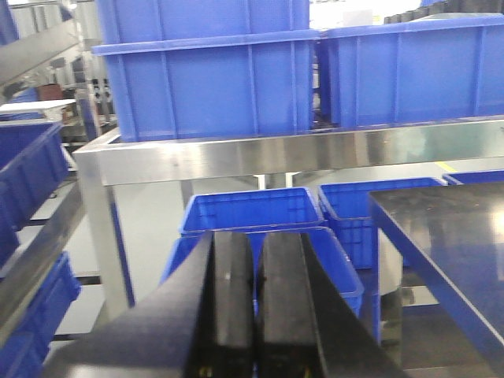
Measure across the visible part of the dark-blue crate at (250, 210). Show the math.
True span ≈ 43.9 cm
Endpoints: (183, 216), (317, 206)
Apparent span = √((317 - 183)² + (216 - 206)²) = 134 px
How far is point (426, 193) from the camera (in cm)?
60.7
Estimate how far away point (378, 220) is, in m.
0.57
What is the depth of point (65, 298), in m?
1.29
